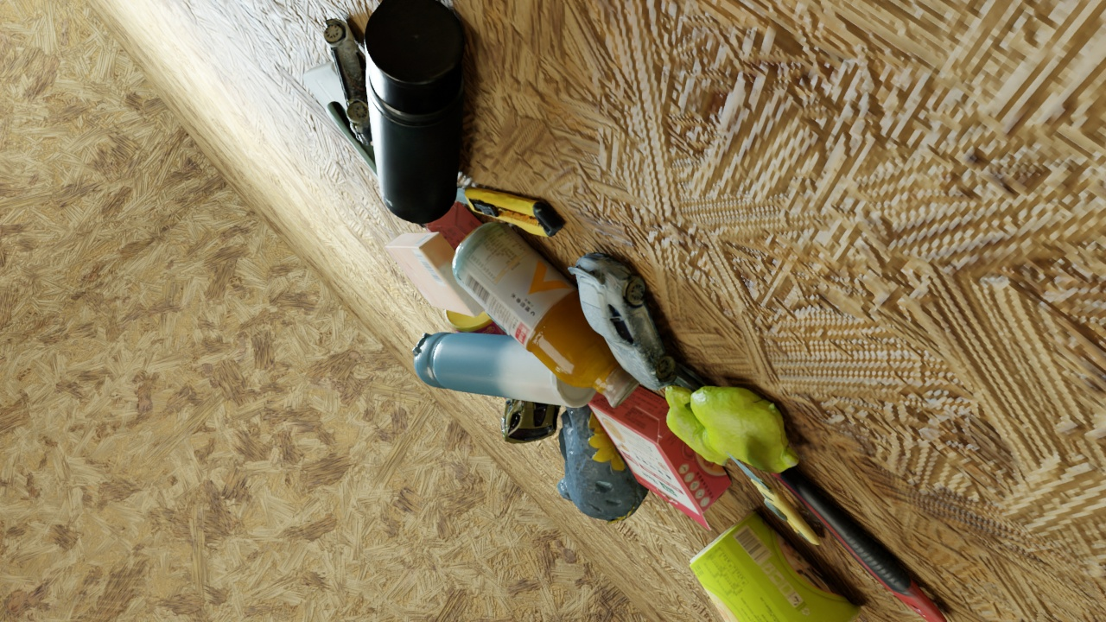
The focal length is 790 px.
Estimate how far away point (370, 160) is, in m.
0.78
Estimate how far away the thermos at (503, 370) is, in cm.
79.6
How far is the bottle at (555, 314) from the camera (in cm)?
67.2
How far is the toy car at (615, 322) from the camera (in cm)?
58.2
